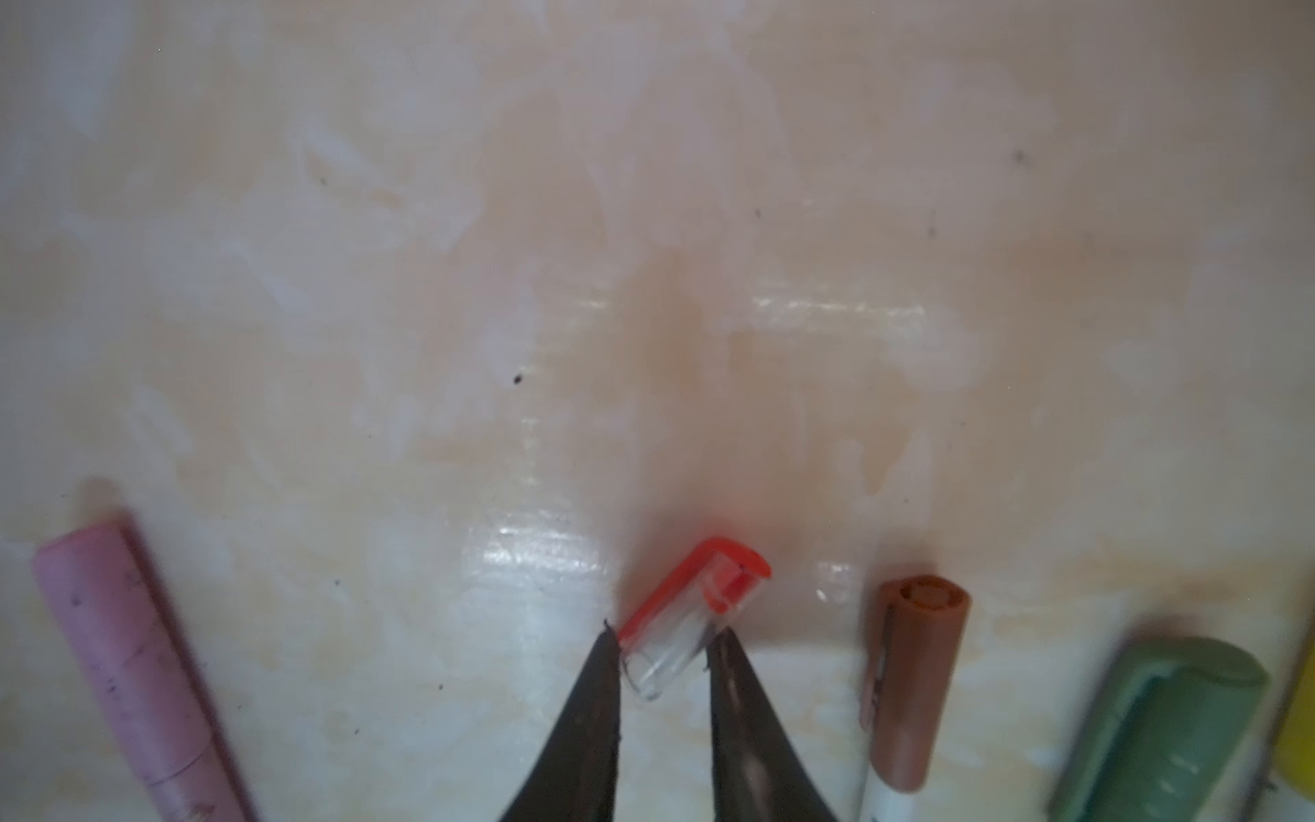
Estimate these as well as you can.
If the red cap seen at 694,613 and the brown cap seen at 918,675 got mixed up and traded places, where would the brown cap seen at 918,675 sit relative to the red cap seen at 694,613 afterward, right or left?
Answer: left
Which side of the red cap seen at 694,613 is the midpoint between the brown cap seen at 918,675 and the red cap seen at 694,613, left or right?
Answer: right
